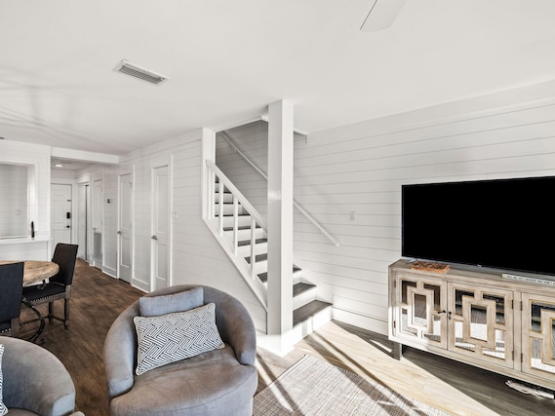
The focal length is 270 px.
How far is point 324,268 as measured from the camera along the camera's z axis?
3687 mm

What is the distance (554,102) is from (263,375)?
3.35 metres

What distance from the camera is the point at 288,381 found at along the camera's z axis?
2.29 meters

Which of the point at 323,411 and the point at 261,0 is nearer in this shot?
the point at 261,0

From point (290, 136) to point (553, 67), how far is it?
82.0 inches

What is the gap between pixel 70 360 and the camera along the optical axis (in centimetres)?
250

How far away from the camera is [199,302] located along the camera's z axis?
2113 mm

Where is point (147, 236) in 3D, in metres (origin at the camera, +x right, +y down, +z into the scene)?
(-2.24, 0.49, 4.65)

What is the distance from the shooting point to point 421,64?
79.2 inches

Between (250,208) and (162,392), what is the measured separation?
1928 millimetres

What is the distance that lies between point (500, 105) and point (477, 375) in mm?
2411

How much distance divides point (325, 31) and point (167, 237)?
3611mm

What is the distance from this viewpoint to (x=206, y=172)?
3609mm

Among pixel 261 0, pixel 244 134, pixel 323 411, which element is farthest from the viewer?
pixel 244 134

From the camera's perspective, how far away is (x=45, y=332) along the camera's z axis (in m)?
3.05

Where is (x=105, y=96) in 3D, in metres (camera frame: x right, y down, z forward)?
(-1.62, -1.05, 2.53)

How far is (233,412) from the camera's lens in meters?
1.50

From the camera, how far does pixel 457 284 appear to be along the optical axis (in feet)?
7.69

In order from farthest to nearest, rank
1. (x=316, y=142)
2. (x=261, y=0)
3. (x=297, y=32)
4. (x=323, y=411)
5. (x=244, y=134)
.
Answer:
(x=244, y=134)
(x=316, y=142)
(x=323, y=411)
(x=297, y=32)
(x=261, y=0)

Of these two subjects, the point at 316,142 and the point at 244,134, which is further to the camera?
the point at 244,134

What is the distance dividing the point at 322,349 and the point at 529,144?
2.68 metres

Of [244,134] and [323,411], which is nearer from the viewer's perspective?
[323,411]

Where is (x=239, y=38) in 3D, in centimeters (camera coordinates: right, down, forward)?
(-23, -104, 166)
